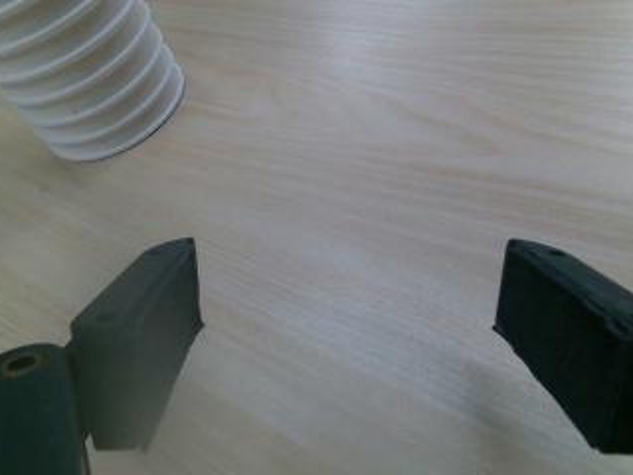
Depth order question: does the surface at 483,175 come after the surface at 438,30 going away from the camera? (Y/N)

N

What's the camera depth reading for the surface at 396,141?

0.188 m

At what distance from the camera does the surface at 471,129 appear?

0.182 m

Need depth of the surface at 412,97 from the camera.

0.201 m

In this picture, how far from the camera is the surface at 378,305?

0.148 m

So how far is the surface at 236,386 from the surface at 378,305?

0.055 m

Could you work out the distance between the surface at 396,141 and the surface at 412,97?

0.028 m

